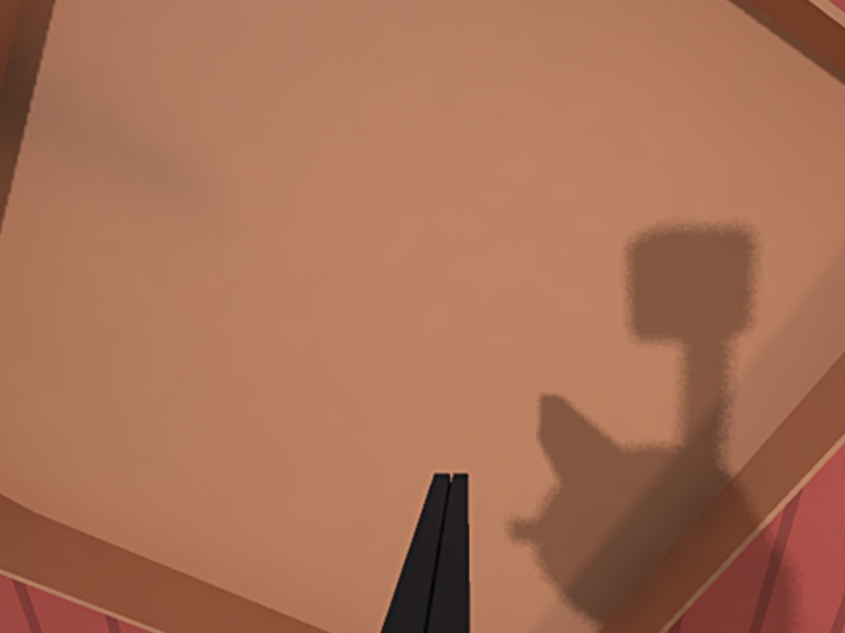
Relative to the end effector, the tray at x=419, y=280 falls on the left.
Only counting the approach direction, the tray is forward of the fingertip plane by 9.3 cm.
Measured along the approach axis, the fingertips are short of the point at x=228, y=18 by 9.5 cm.
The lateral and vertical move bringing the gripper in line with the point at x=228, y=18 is 6.6 cm to the left and 8.9 cm up.
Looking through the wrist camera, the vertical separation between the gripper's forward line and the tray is 1.6 cm up.
